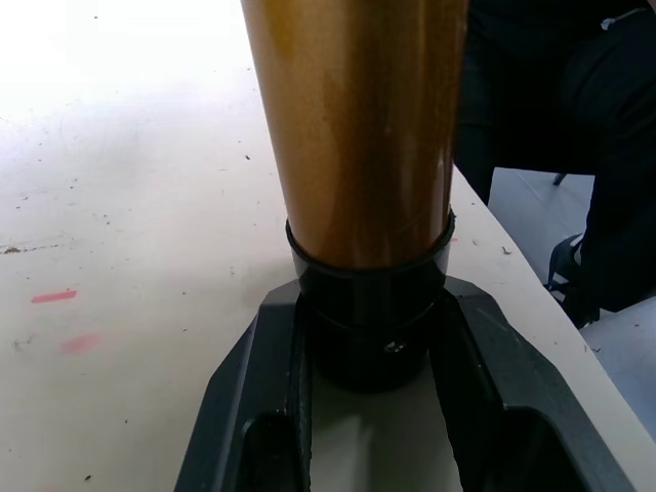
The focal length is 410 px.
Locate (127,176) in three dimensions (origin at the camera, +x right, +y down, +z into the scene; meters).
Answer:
(-0.079, -0.027, 0.156)

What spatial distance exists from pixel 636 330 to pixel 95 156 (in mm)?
289

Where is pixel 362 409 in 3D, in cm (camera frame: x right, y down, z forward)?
(0.8, 3.7, 9.0)

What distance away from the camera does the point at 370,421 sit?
8.9 centimetres

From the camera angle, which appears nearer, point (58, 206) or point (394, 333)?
point (394, 333)

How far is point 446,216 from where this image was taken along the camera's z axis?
0.222 feet

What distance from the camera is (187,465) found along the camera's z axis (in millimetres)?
54

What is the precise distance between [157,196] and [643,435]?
0.16 meters

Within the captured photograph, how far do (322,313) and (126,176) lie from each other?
4.70 inches

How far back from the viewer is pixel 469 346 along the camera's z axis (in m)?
0.07

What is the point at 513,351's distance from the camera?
0.06 meters

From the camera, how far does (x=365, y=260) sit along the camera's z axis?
64 mm

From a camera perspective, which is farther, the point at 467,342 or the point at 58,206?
the point at 58,206

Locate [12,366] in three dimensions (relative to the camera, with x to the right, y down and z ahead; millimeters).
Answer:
(-80, 31, 100)

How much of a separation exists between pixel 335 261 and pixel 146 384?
0.06 m

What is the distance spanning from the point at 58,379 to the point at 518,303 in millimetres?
124

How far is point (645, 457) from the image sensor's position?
3.39 inches

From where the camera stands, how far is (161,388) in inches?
3.71

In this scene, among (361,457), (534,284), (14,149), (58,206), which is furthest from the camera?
(14,149)

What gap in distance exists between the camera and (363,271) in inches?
2.56

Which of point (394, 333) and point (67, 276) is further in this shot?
point (67, 276)

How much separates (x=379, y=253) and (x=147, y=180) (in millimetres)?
123

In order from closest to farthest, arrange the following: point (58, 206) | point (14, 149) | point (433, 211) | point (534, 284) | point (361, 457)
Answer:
point (433, 211) < point (361, 457) < point (534, 284) < point (58, 206) < point (14, 149)
